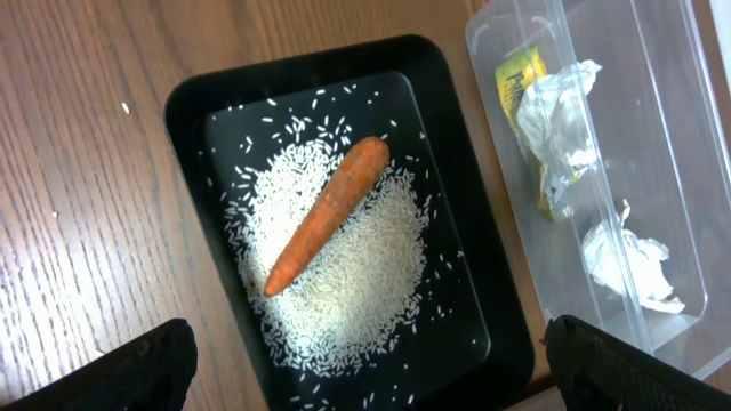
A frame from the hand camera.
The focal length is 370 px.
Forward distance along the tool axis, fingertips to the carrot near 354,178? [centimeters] About 16.0 centimeters.
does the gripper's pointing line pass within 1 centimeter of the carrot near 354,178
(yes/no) No.
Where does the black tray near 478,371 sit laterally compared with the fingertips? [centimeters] 9.0 centimeters right.
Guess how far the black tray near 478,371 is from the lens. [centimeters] About 30.0 centimeters.
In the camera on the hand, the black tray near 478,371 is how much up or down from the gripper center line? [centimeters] 18.1 centimeters down.
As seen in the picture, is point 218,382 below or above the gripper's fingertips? Below.
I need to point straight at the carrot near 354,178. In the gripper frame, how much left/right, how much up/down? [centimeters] 0.9 centimeters left, 2.1 centimeters down.
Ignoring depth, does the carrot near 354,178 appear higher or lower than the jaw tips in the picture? Higher.
